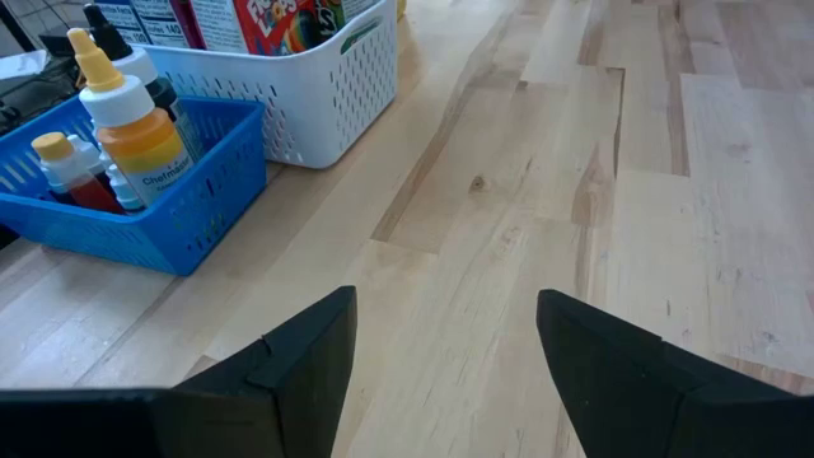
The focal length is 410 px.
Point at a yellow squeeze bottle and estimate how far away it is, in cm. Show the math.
Pixel: (136, 134)
Edge pixels: (97, 126), (146, 90)
Apparent size = sqrt((146 - 97)**2 + (126 - 90)**2) = 61 px
Real size ~ 2.9 cm
Distance = focal length * real size / apparent size = 410 * 2.9 / 61 = 19.5 cm
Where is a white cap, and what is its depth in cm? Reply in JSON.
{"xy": [117, 107], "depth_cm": 19.2}
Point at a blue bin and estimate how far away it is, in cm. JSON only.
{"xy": [162, 239], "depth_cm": 20.5}
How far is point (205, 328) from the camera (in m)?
0.208
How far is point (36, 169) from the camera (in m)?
0.264
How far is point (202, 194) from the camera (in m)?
0.221
